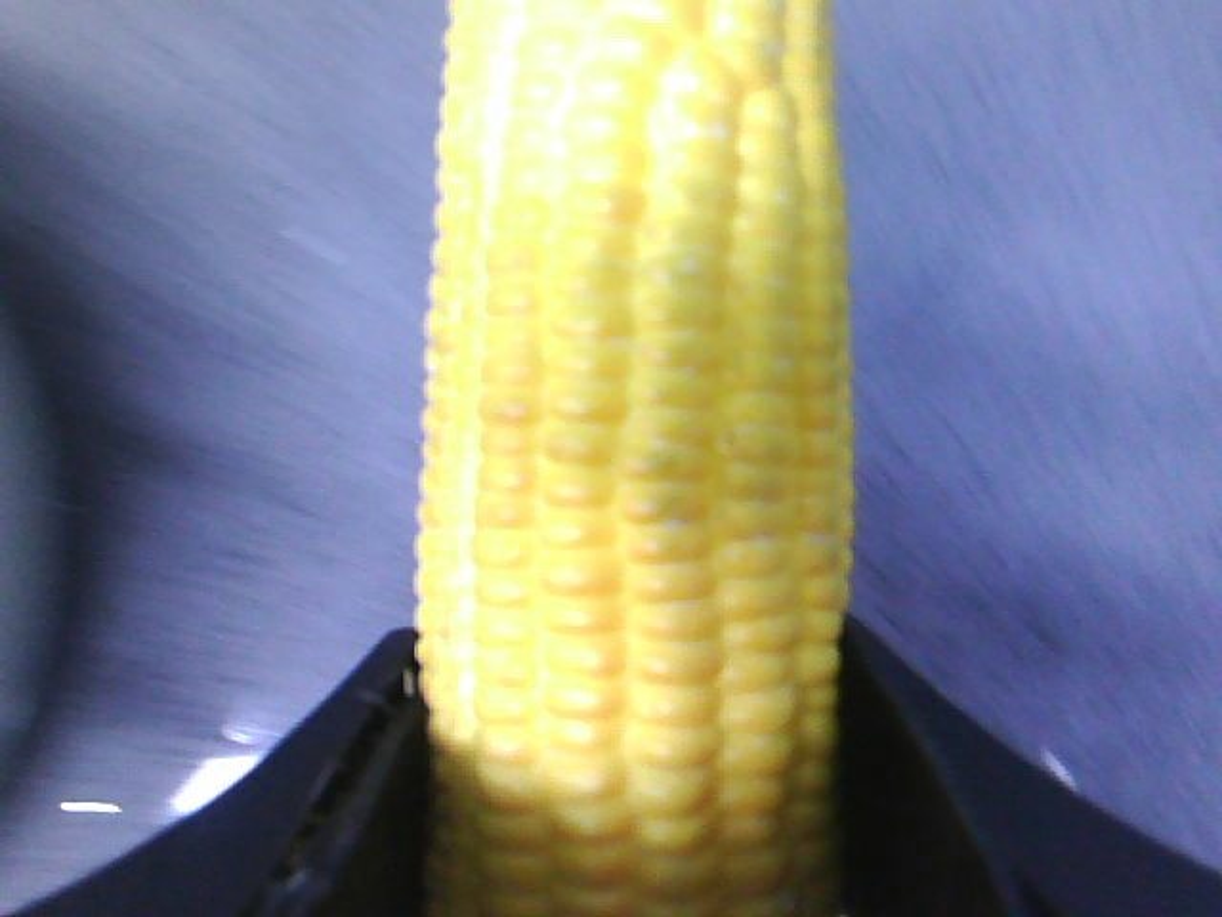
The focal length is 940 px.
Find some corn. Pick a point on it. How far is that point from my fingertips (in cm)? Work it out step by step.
Where the fingertips would meet: pixel (629, 694), depth ≈ 11.7 cm
Corn: pixel (638, 476), depth ≈ 8.5 cm
Ahead = object depth − fingertip depth = 8.5 − 11.7 = -3.2 cm
Right of the fingertips ≈ 0.0 cm
Down from the fingertips ≈ -2.8 cm
Total distance = √(ahead² + right² + down²) = √((-3.2)² + 0.0² + (-2.8)²) = 4.3 cm
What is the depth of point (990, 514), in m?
0.247
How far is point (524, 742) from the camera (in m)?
0.087
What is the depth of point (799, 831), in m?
0.092
